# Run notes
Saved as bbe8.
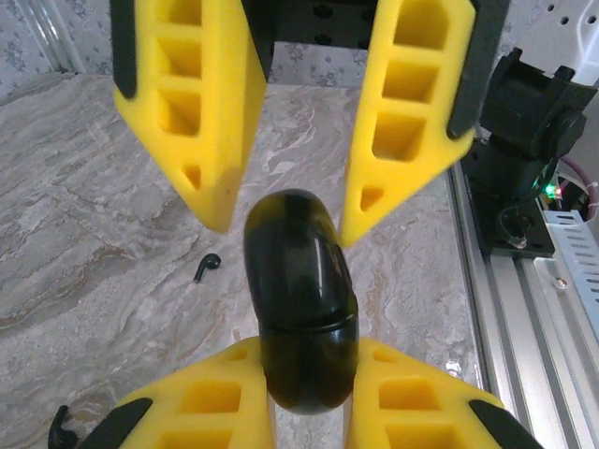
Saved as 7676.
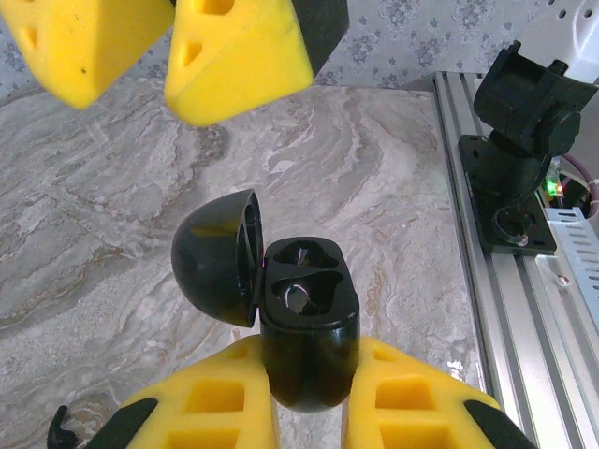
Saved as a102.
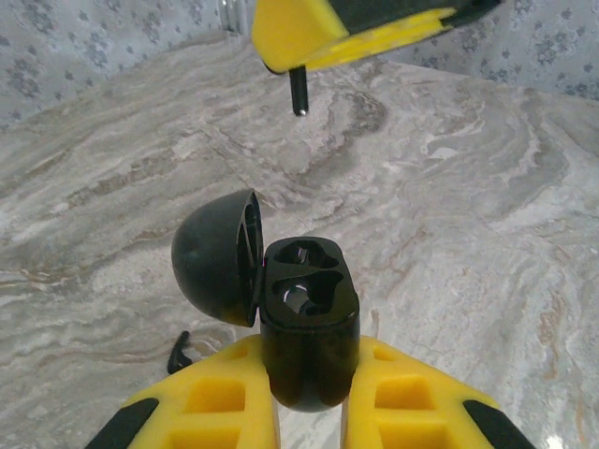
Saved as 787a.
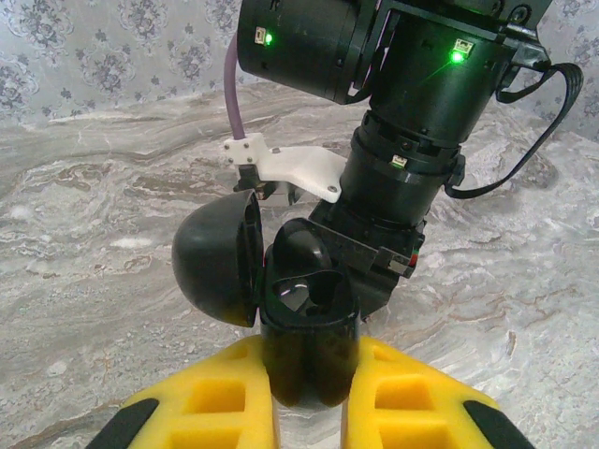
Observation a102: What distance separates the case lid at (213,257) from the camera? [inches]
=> 2.6
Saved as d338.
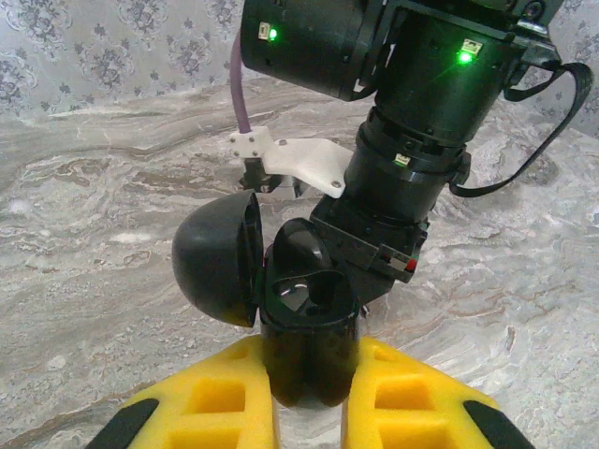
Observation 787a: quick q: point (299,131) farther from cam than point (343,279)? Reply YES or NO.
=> YES
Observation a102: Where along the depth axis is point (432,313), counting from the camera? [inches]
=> 10.6
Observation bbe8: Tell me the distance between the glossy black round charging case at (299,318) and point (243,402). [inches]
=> 0.7
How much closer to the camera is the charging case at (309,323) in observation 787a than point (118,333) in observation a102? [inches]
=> 7.6
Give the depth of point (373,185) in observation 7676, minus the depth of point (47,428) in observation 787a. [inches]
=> 9.1
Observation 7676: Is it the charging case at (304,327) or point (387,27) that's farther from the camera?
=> point (387,27)
